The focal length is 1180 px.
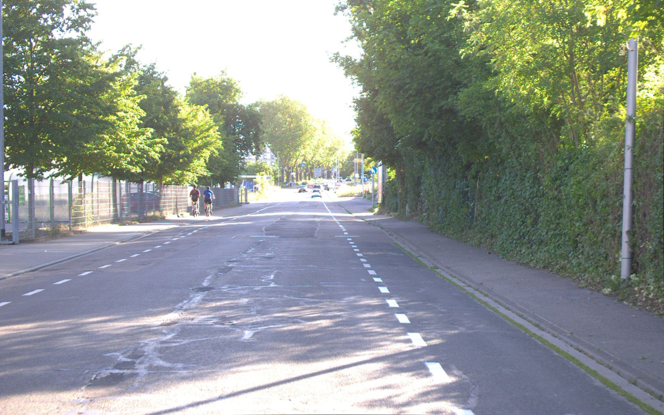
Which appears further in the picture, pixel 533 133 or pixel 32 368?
pixel 533 133

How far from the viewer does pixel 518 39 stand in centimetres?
2045

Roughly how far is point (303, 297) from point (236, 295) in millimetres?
986

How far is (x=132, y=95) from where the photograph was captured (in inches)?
1705

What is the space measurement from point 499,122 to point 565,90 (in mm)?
6468

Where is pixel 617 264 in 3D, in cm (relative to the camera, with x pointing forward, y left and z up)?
(1722, -418, -88)

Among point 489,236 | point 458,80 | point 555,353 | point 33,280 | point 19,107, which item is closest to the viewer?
point 555,353

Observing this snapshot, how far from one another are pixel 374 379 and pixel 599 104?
14.6 metres

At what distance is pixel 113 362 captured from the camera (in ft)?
33.3

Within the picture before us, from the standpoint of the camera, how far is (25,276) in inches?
829

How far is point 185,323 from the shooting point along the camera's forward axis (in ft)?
43.3

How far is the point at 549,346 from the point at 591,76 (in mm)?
12220

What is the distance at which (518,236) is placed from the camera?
26.0 meters

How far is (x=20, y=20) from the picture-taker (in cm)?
3357

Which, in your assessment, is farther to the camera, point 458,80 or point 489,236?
point 489,236

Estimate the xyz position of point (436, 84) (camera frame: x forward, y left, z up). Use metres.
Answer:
(27.80, -2.52, 2.76)

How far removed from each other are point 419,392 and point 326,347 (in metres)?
2.35

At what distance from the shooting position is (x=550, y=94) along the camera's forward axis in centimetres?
2035

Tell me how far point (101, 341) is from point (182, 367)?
1.82m

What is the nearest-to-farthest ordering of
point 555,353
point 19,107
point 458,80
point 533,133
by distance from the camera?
point 555,353
point 533,133
point 458,80
point 19,107

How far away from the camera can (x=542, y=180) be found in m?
23.5

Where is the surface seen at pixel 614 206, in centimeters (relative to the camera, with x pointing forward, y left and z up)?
(1749, -420, -5)

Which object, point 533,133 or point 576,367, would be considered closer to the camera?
point 576,367
